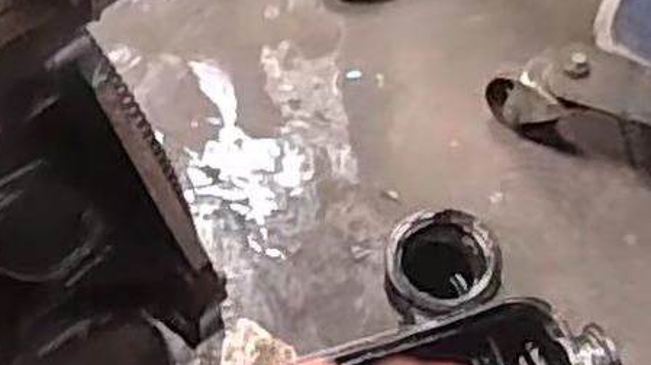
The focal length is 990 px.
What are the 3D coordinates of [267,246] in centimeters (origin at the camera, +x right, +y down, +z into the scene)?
(-5.2, 5.7, 87.9)

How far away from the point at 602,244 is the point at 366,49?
0.287m

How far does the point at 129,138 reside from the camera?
55.2cm

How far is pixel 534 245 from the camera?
89.7 centimetres

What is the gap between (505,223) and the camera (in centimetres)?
90.4

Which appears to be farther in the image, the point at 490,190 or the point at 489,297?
the point at 490,190

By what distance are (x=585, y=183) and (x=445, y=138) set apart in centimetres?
12.9

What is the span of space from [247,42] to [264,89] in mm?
59

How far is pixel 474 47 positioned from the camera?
1001mm

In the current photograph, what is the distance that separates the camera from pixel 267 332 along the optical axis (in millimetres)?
842

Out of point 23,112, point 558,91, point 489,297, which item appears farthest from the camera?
point 558,91

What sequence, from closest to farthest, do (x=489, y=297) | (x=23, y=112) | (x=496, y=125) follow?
(x=489, y=297)
(x=23, y=112)
(x=496, y=125)

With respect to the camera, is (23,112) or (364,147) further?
(364,147)

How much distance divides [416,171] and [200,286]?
1.174 ft

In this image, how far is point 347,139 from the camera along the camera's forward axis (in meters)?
0.929

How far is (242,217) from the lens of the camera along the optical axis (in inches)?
35.19

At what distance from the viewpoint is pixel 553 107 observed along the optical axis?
34.00 inches

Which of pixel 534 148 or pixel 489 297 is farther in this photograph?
pixel 534 148

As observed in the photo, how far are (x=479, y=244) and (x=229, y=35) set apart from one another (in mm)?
635

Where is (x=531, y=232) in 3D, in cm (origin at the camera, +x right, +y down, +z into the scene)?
(18.1, 4.5, 90.3)

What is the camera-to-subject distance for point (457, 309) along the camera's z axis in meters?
0.376

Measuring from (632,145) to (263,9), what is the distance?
1.229ft

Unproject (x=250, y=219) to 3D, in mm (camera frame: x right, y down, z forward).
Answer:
(-68, 33, 893)
